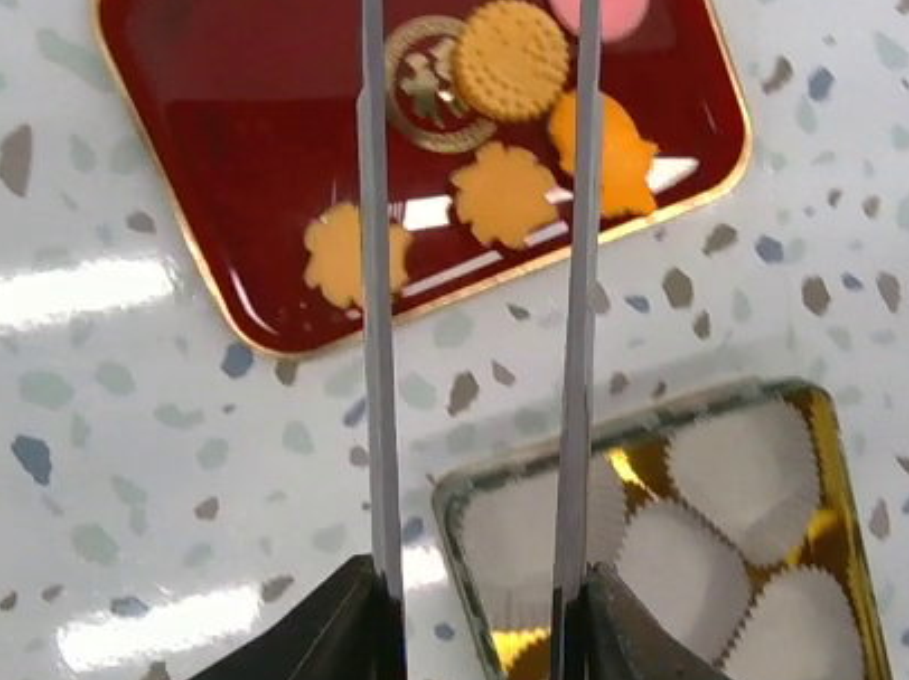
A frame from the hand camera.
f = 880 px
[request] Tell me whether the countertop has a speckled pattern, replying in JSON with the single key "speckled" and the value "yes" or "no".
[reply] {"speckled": "yes"}
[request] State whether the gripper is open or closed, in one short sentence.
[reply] The gripper is open.
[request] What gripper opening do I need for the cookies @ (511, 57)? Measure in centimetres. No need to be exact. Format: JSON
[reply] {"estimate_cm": 5}
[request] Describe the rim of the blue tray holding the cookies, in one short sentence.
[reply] The tray holding the cookies is dark red, not blue, and its rim is gold.
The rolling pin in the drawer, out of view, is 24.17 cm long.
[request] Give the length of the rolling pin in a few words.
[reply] 24.17 cm
